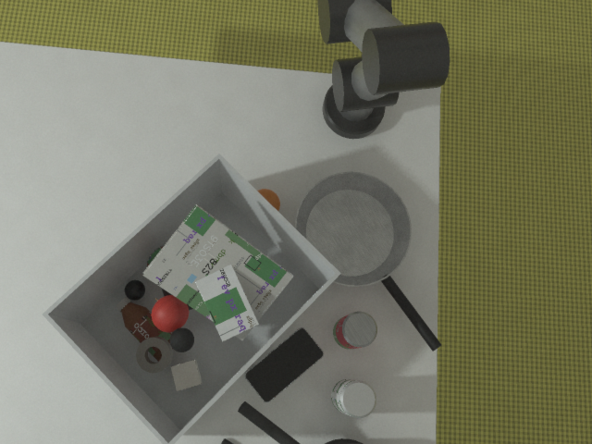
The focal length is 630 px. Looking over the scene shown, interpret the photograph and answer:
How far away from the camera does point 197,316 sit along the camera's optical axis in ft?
4.103

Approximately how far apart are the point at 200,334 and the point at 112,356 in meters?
0.175

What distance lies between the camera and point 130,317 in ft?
3.894

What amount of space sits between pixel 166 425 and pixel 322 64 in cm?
141.2

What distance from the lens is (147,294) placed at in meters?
1.251

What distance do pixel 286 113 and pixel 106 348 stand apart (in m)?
0.616

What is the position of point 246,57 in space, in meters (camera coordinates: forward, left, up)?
(2.123, 0.168, 0.557)

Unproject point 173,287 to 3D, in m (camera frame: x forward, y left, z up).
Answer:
(1.055, 0.207, -0.110)

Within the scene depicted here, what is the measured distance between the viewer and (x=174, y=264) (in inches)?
41.18

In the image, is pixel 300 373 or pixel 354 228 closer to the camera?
pixel 300 373

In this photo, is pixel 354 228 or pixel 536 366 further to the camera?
pixel 536 366

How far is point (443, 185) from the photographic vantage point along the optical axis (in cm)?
208.3

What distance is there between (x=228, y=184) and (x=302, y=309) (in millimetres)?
302

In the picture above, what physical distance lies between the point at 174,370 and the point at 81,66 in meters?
0.684

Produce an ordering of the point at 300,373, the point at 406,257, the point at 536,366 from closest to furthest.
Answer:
the point at 300,373
the point at 406,257
the point at 536,366

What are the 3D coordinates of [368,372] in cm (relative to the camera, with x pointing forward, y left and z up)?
(126.0, -14.5, -30.1)

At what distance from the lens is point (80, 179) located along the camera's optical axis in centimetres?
129.5

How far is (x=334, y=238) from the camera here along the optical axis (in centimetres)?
131.2

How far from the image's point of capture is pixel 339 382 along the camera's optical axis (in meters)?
1.223

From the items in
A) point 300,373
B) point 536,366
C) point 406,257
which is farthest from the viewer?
point 536,366

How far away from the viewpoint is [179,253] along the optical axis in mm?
1044

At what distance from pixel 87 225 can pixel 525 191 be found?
1.457 meters
